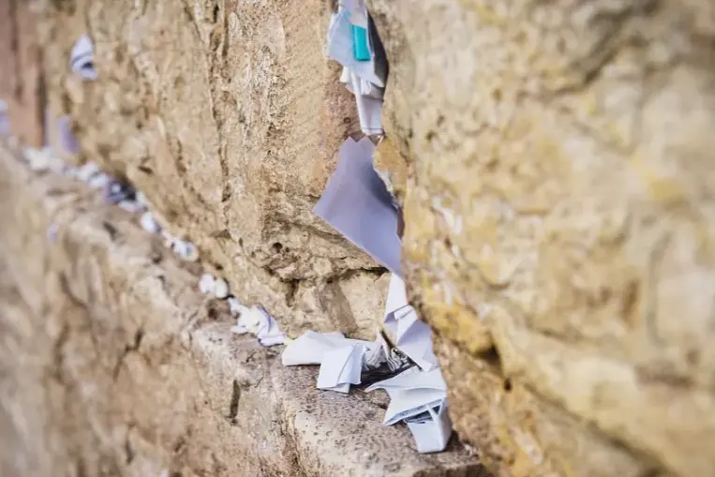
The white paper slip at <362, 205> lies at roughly 57.4 cm from the camera.
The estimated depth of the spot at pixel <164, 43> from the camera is 74.5 cm.
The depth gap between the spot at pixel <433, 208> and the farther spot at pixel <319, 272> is 16.0 cm.
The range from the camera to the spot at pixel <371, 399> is 59.5 cm.
